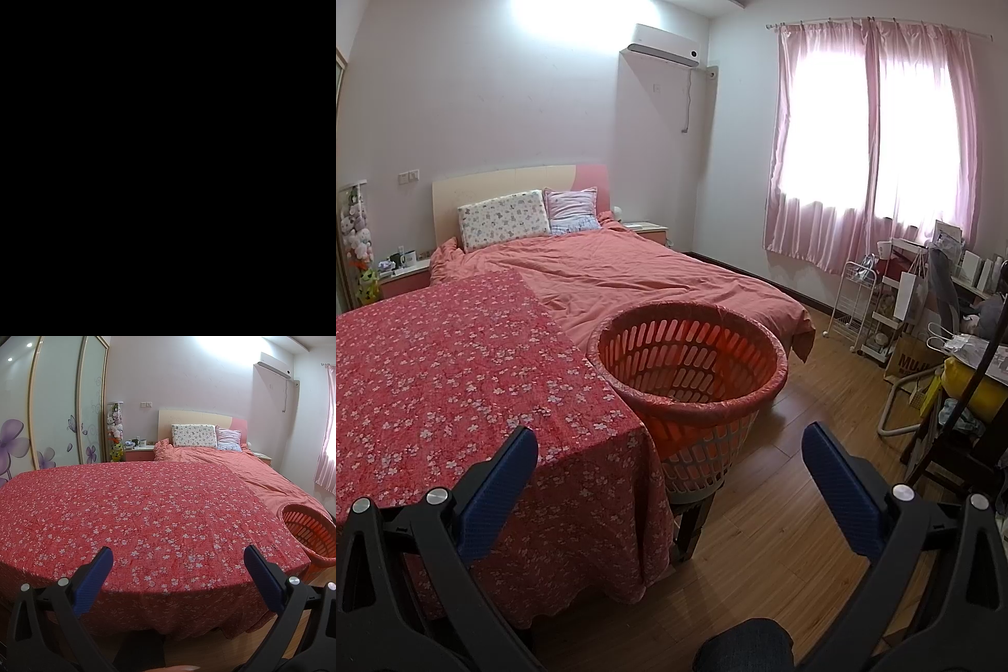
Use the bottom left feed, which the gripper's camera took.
Input: What's the z-distance of the spot at <110, 528> from the camera? (Unit: mm)
Output: It's 295 millimeters away.
Input: Does the camera see the spot at <119, 389> from a shorter distance than the table at pixel <129, 512>?
Output: no
Input: nearer the camera? the spot at <224, 594> or the spot at <283, 405>
Output: It's the spot at <224, 594>.
Input: What's the range from the camera to the spot at <239, 546>? (Unit: mm)
Output: Roughly 262 millimeters.
Input: distance from camera to the spot at <149, 546>? (Unit: mm)
Output: It's 261 millimeters away.
Input: How far is the table at pixel <129, 512> from the spot at <110, 528>? (Unit: mm)
Output: They're about 65 millimeters apart.
